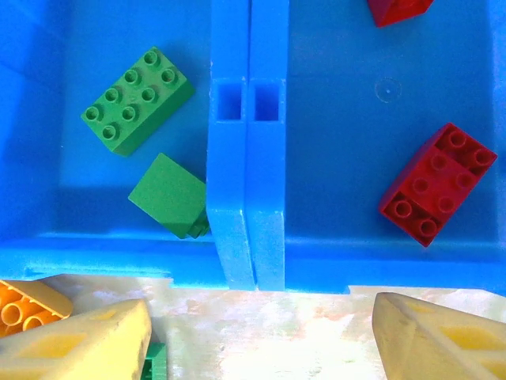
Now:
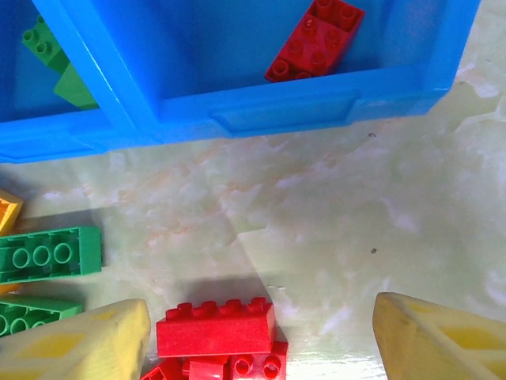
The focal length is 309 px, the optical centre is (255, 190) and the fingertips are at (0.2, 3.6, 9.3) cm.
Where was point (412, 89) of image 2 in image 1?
out of view
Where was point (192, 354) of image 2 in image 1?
out of view
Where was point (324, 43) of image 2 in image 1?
[453, 189]
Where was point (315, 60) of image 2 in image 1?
[443, 207]
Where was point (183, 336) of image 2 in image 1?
out of view
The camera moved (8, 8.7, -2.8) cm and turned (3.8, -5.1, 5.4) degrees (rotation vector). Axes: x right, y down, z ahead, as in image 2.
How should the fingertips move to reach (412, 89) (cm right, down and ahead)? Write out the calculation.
Match in image 1: out of view, so can't triangulate
Estimated depth ≈ 13.9 cm
Right of the camera = (x - centre x) * depth / focal length = (412 - 255) * 13.9 / 309 = 7.1 cm
Down from the camera = (y - centre y) * depth / focal length = (89 - 190) * 13.9 / 309 = -4.5 cm
From the fingertips = (right, down, depth) - fingertips = (7.1, -4.5, 13.9) - (0.2, 3.6, 9.3) = (6.9, -8.1, 4.6) cm
Would the fingertips close on that exact spot? no
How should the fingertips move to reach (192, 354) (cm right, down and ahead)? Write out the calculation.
Match in image 1: out of view, so can't triangulate
Estimated depth ≈ 16.6 cm
Right of the camera = (x - centre x) * depth / focal length = (192 - 255) * 16.6 / 309 = -3.4 cm
Down from the camera = (y - centre y) * depth / focal length = (354 - 190) * 16.6 / 309 = 8.8 cm
From the fingertips = (right, down, depth) - fingertips = (-3.4, 8.8, 16.6) - (0.2, 3.6, 9.3) = (-3.6, 5.2, 7.3) cm
Would the fingertips close on that exact spot? no
